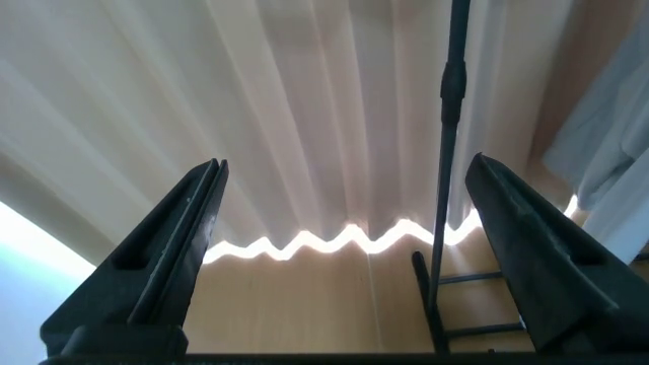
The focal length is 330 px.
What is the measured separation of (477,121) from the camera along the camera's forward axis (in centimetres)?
78.8

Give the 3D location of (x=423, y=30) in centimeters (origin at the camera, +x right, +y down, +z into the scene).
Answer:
(19.1, -28.6, 61.9)

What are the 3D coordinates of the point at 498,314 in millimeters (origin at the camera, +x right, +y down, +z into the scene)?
(517, 393, 954)

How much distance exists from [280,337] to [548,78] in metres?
1.03

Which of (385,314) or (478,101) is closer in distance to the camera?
(478,101)

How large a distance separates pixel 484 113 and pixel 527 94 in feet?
0.32

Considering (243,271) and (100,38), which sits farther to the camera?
(243,271)

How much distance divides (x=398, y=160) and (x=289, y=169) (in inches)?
11.46

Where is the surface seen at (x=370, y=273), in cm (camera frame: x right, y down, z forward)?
(16.6, 31.6, 112.8)

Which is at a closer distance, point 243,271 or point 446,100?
point 446,100

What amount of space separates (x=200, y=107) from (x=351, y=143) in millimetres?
365

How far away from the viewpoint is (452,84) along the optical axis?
35.6 centimetres

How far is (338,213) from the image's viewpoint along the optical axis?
1.05 m

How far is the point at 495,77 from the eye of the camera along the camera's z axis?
2.303ft

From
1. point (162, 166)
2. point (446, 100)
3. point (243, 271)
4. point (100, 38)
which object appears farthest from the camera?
point (243, 271)

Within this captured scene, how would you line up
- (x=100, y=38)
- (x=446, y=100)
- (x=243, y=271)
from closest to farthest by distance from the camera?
(x=446, y=100)
(x=100, y=38)
(x=243, y=271)

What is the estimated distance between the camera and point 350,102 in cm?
73.3

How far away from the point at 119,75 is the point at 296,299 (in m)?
0.84

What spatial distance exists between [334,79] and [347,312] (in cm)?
74.3

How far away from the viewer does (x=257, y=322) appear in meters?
1.11

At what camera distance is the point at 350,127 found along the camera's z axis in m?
0.79

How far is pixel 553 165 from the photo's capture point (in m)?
0.84

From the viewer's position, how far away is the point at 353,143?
827mm
